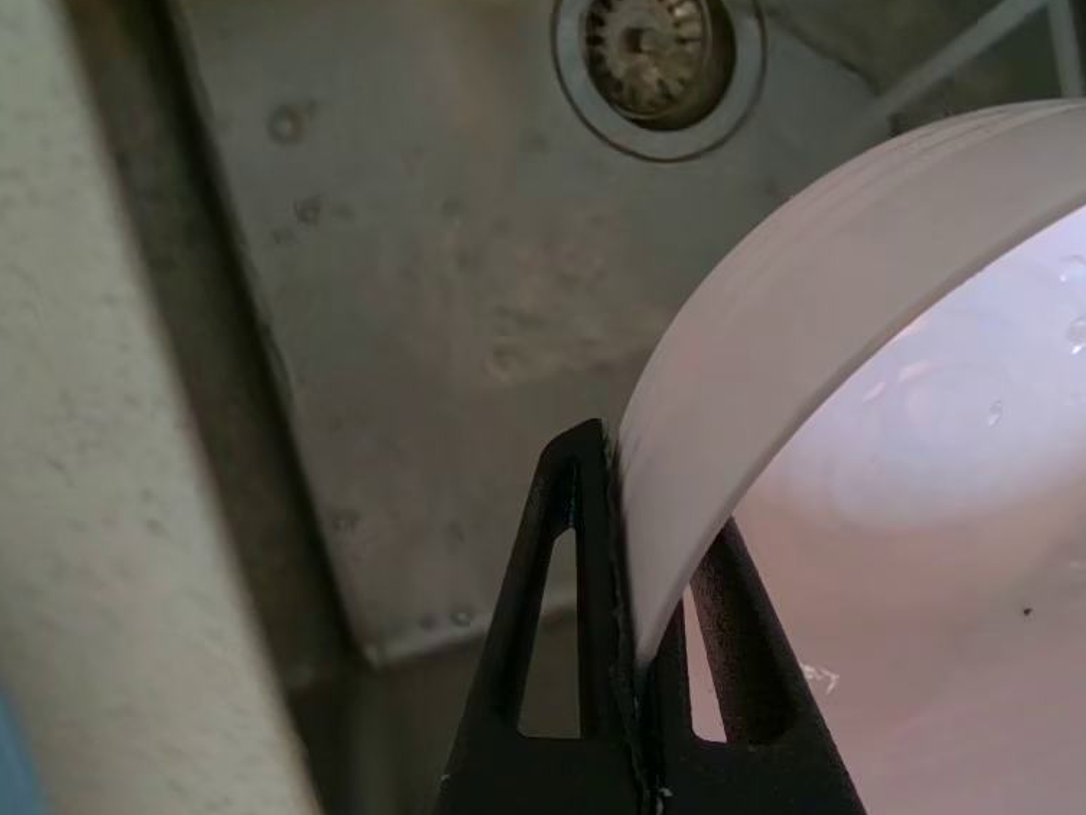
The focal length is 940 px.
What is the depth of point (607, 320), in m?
0.491
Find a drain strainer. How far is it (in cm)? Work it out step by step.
Location: (661, 43)
Edge pixels: (557, 63), (762, 63)
Span in pixels = 762 - 557 = 205 px
True span ≈ 11.2 cm
Distance = focal length * true span / span in pixels = 940 * 11.2 / 205 = 51.4 cm
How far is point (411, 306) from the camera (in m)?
0.470
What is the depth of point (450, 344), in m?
0.476
